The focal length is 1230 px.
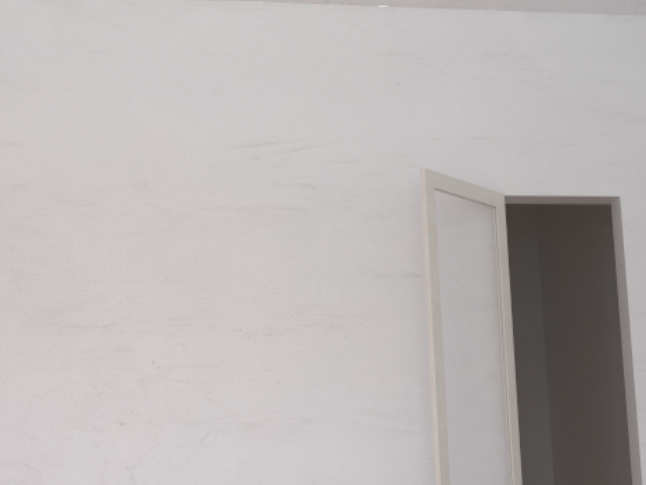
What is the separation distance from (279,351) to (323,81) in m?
0.99

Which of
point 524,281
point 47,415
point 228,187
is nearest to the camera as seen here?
point 47,415

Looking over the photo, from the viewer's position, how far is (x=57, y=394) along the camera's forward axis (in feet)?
13.3

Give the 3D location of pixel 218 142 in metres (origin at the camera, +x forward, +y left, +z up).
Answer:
(4.35, 0.36, 0.34)

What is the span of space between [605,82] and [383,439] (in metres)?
1.58

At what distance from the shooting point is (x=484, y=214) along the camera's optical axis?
169 inches

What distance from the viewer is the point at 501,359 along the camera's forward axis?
419 cm

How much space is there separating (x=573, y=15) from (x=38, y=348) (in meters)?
2.27

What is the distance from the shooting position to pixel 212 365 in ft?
13.6

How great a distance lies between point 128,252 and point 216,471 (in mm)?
795

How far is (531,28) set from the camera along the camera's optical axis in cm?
458

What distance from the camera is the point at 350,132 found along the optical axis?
4408 mm

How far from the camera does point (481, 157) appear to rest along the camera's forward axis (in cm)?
443

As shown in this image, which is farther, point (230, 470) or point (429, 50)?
point (429, 50)

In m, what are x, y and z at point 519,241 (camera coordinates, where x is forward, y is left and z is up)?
(6.70, -1.07, 0.01)

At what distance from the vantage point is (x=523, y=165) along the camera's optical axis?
4441 millimetres

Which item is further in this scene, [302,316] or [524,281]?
[524,281]

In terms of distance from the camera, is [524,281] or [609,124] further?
[524,281]

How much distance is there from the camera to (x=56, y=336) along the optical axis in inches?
162

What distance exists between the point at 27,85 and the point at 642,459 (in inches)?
97.6

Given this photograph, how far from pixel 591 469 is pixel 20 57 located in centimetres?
319

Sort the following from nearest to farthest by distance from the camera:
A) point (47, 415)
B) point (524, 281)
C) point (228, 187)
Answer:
point (47, 415) < point (228, 187) < point (524, 281)

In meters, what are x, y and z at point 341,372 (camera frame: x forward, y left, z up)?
(4.18, -0.06, -0.44)
